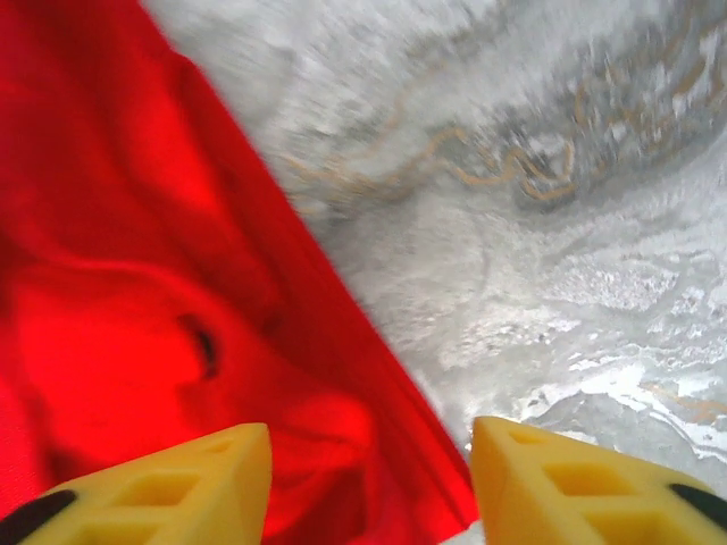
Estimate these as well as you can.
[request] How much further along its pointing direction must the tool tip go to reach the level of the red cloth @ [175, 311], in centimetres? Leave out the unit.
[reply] 5.0
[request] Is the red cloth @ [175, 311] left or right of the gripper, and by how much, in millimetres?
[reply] 60 to the left
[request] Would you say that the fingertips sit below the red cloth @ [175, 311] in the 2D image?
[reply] yes
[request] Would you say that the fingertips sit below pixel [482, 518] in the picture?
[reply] no
